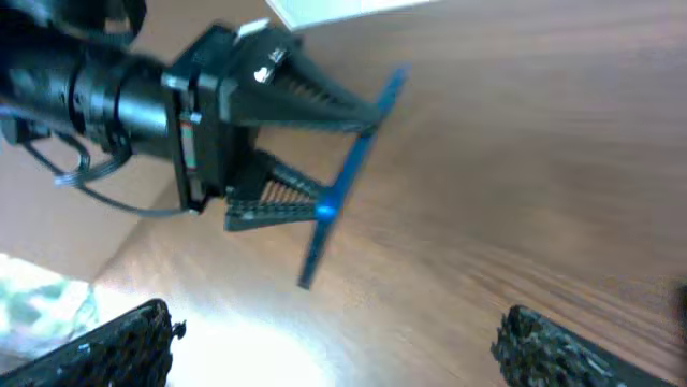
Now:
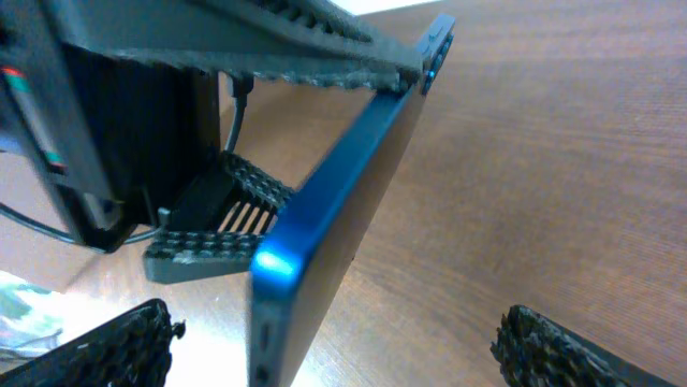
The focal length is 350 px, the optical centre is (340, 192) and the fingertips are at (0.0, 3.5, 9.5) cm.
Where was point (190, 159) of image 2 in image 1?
[242, 157]
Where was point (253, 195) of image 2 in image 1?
[280, 177]
